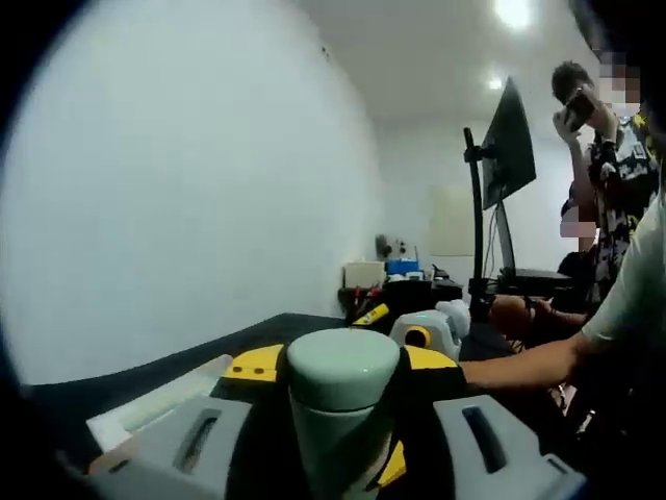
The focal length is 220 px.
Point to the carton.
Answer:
(156, 400)

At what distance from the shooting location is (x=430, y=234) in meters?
2.101

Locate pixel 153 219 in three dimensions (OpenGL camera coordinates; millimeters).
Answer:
(-361, 60, -319)

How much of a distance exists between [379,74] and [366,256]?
1618 millimetres

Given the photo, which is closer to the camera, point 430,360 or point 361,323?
point 430,360

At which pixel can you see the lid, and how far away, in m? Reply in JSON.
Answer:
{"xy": [343, 367], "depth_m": 0.088}

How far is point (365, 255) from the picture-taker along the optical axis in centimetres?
173.2

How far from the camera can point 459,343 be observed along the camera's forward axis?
0.198m

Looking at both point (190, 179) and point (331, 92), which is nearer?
point (190, 179)

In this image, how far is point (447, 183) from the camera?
2014 mm

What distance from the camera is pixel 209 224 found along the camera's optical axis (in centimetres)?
46.1

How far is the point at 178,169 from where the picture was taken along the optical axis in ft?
1.197

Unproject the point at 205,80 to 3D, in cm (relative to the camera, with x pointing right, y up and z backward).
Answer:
(-34.6, 44.2, -37.2)

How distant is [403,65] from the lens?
1.311m

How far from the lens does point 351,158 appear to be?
1.432m

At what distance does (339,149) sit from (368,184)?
0.641 meters

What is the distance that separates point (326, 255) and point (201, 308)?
70.0 cm

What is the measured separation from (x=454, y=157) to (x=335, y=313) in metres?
1.983

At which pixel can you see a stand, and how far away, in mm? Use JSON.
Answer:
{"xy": [477, 198], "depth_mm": 703}

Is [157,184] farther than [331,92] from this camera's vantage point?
No
